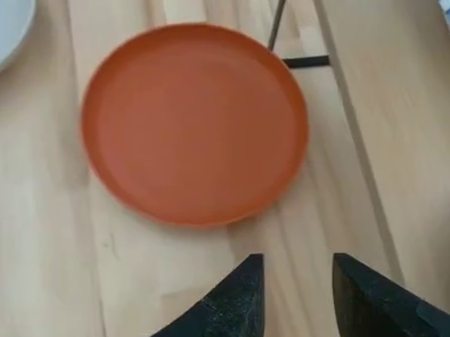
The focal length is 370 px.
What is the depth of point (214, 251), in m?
0.326
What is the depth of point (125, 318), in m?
0.300
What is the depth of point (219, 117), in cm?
35.1
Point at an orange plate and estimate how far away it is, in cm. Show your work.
Location: (196, 123)
Endpoints: (81, 125), (308, 125)
Span in the image = 308 - 81 = 227 px
True span: about 19.8 cm
Distance = focal length * true span / span in the image = 370 * 19.8 / 227 = 32.3 cm
